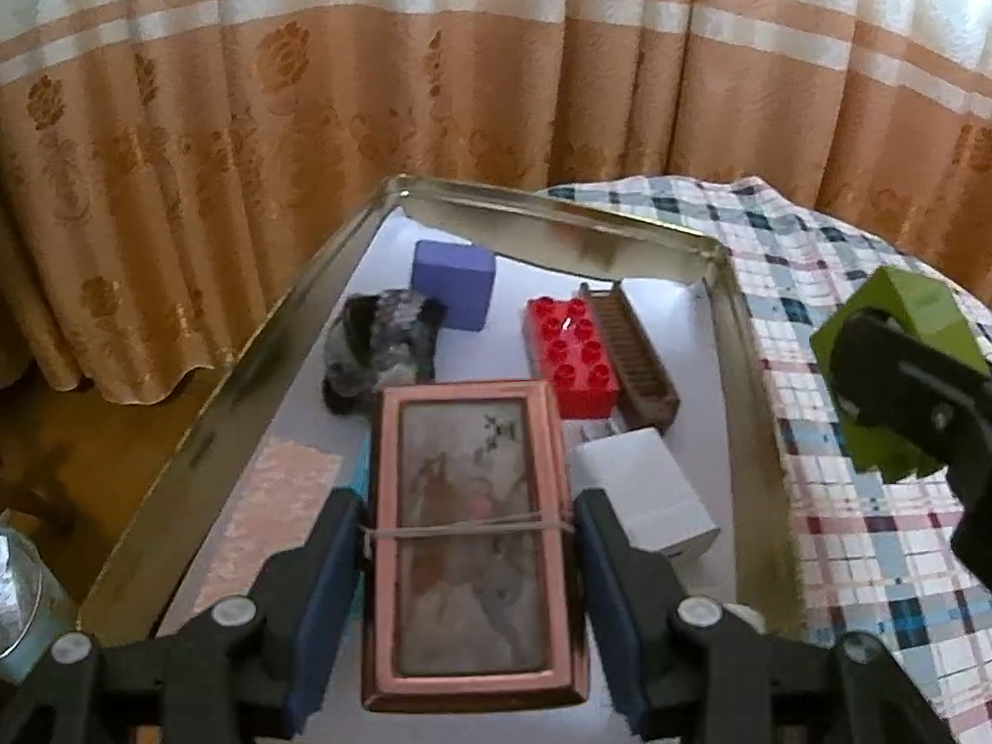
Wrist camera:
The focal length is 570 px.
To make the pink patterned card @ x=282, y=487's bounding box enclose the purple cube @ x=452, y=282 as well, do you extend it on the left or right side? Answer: right
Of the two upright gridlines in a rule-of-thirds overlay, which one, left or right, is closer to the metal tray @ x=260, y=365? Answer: left
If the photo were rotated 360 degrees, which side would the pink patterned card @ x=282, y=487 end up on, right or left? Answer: left
